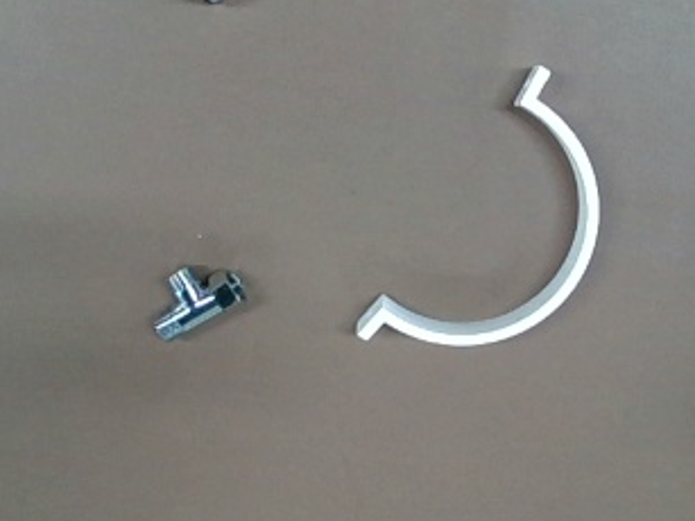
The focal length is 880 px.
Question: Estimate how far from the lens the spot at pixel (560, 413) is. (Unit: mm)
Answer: 565 mm

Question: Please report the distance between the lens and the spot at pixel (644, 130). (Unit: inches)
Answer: 20.9 in

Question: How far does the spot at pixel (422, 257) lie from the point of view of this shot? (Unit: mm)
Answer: 548 mm

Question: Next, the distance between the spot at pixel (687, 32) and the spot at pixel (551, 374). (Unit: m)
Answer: 0.224 m

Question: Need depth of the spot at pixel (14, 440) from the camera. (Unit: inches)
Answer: 22.7 in

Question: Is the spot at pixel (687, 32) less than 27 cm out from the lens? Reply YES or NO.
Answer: NO

